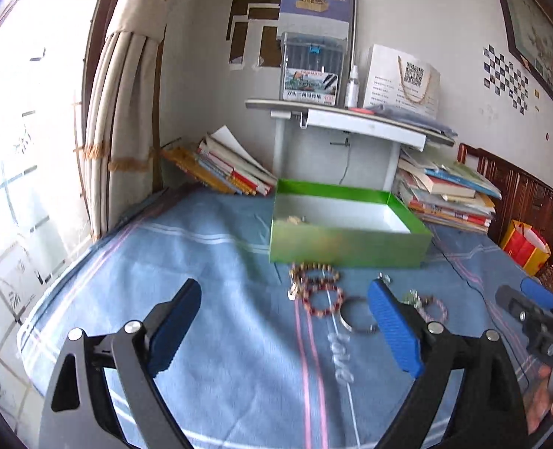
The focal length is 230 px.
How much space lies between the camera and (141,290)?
26.6 cm

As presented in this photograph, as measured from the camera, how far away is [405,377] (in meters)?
0.18

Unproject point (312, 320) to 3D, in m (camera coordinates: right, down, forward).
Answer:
(0.044, 0.118, 0.261)

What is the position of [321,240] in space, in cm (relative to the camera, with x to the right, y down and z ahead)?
(6.6, 2.4, 33.2)

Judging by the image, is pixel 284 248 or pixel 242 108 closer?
pixel 284 248

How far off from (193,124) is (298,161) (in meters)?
0.35

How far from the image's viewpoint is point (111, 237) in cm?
36.1

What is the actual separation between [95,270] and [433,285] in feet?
1.86

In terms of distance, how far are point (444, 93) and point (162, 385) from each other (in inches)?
39.55

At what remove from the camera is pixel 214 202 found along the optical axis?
1.731 feet

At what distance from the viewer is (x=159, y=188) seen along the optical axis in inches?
20.41

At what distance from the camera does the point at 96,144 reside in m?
0.28

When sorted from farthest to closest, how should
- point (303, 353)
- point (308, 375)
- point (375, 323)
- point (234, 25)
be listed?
point (234, 25) > point (375, 323) > point (303, 353) > point (308, 375)

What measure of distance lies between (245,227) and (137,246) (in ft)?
0.70

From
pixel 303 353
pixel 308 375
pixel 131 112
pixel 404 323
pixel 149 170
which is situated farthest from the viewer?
pixel 149 170

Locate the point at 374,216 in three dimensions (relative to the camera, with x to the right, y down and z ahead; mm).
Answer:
(235, -19, 510)

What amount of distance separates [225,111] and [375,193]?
1.598 ft

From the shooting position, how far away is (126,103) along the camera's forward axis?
300 millimetres

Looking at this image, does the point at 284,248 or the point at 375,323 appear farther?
the point at 284,248

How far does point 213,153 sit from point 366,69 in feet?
1.57

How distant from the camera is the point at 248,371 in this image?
193 millimetres

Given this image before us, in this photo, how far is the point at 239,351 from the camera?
21.4cm

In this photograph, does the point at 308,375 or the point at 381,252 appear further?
the point at 381,252
